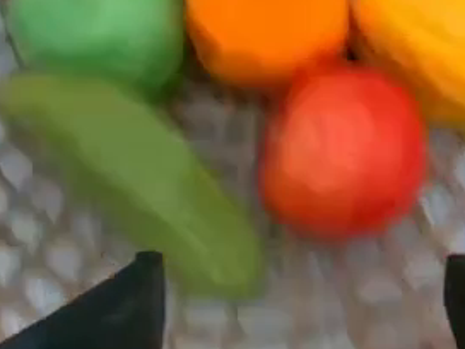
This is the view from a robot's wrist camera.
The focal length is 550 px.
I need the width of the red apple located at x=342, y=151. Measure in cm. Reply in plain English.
A gripper closing on the red apple located at x=342, y=151 needs an opening of about 6.4 cm.
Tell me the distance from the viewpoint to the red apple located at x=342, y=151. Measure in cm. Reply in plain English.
The range from the camera to the red apple located at x=342, y=151 is 20.3 cm.
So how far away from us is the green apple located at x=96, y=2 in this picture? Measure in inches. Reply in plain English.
The camera is separated from the green apple located at x=96, y=2 by 8.6 in.
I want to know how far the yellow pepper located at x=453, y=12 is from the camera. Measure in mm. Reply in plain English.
Measured from the camera, the yellow pepper located at x=453, y=12 is 219 mm away.
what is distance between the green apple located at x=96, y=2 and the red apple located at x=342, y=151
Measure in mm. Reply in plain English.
From the green apple located at x=96, y=2 to the red apple located at x=342, y=151 it is 113 mm.
